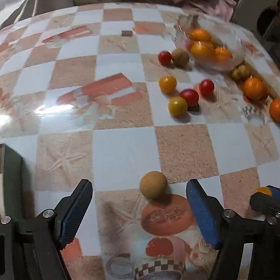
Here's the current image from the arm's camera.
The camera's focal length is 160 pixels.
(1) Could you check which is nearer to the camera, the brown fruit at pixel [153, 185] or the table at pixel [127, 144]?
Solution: The brown fruit.
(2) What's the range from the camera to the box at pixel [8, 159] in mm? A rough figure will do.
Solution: Around 114 mm.
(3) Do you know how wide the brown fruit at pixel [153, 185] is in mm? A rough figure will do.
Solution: Around 25 mm.
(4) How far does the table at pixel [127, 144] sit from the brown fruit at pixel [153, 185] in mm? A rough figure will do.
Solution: Around 51 mm.
